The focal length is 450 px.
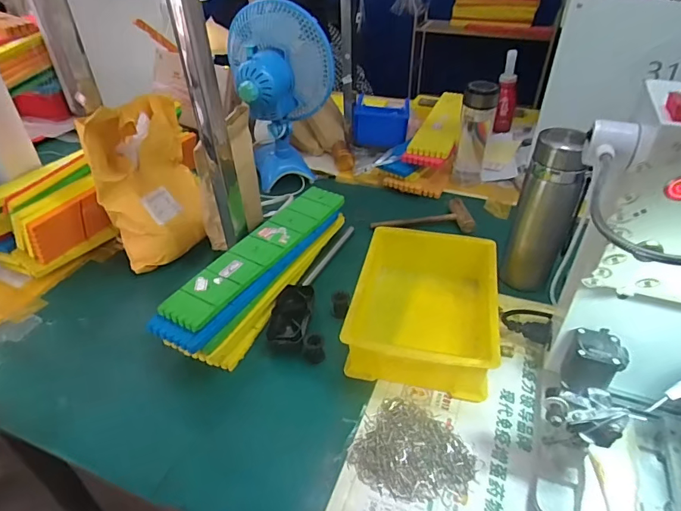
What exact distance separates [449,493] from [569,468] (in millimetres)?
118

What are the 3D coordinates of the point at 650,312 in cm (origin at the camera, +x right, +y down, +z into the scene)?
(30.7, 5.7, 44.6)

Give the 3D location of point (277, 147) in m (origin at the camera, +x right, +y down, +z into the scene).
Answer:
(-0.125, -0.213, 0.893)

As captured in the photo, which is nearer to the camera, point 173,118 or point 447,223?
point 173,118

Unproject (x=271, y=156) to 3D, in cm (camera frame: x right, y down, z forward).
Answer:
(-13.7, -19.7, 89.7)

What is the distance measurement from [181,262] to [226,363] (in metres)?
0.240

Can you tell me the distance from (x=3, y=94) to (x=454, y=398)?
0.855 metres

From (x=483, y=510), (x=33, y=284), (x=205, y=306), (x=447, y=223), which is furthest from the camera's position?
(x=447, y=223)

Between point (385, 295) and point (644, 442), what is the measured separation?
35.3 centimetres

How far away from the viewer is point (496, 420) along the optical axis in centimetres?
51.1

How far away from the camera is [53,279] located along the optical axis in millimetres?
694

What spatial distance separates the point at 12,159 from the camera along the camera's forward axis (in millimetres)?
803

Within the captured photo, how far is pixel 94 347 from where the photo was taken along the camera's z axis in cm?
59.5

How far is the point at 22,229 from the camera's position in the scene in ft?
2.133

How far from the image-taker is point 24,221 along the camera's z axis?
2.110 feet

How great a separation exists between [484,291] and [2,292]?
0.700 metres

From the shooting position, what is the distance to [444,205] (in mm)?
879

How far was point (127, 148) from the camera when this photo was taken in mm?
685

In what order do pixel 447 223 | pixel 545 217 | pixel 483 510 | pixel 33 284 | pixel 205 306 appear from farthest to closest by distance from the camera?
pixel 447 223
pixel 33 284
pixel 545 217
pixel 205 306
pixel 483 510

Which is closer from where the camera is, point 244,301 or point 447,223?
point 244,301

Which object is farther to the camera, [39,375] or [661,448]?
[39,375]

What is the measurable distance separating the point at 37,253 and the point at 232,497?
47.7 centimetres

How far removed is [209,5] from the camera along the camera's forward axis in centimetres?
110.0
